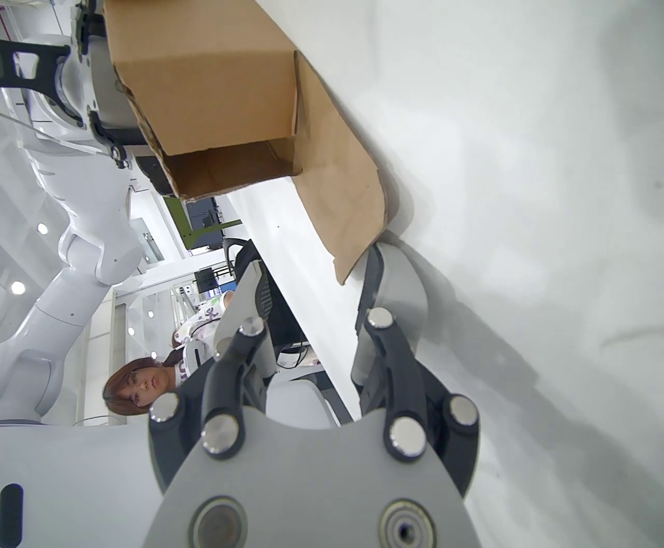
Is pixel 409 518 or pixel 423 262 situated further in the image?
pixel 423 262

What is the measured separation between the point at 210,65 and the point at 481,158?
114 millimetres

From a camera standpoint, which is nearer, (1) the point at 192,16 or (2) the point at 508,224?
(2) the point at 508,224

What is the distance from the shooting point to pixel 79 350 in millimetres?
4163

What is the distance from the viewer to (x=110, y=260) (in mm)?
431

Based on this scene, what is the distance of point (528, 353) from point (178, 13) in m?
0.20

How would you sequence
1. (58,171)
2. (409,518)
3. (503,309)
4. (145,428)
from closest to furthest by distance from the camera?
(409,518) < (503,309) < (58,171) < (145,428)

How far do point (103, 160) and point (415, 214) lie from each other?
40.6 centimetres

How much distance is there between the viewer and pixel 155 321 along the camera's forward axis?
17.697 feet

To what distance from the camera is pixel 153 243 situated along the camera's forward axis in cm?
582.8

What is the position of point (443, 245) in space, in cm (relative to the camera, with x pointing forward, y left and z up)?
(8.2, -3.9, 0.5)

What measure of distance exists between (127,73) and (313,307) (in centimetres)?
22.8

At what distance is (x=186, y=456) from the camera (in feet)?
0.18

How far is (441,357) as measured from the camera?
103mm

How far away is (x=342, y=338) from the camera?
217mm

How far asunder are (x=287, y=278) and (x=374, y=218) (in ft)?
0.85

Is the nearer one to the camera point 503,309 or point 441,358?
point 503,309

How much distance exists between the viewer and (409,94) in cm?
7.3

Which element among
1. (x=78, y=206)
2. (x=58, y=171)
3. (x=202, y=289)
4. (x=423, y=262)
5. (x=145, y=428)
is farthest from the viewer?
(x=202, y=289)

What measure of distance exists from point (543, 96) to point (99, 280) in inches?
24.53

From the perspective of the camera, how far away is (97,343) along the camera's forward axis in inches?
171.51

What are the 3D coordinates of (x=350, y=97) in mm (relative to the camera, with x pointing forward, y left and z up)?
(97, -10, 65)

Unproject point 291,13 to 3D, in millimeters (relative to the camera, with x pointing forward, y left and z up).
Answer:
(111, 16, 117)
